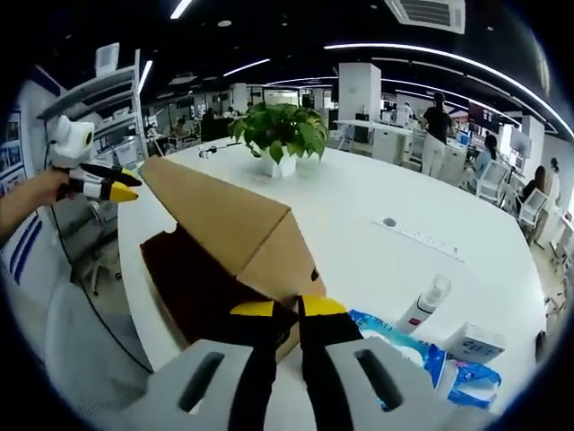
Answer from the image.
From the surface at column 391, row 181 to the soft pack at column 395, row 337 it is six hundred forty-nine millimetres.
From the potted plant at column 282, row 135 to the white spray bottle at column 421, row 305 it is six hundred five millimetres.
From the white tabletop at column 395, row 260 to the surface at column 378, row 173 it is five hundred twenty-seven millimetres.
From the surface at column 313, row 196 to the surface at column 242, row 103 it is six thousand six hundred sixty-one millimetres.
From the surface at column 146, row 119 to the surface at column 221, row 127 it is four thousand four hundred one millimetres.
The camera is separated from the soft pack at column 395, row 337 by one hundred eighty-one millimetres.
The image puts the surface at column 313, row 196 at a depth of five hundred ninety-four millimetres.
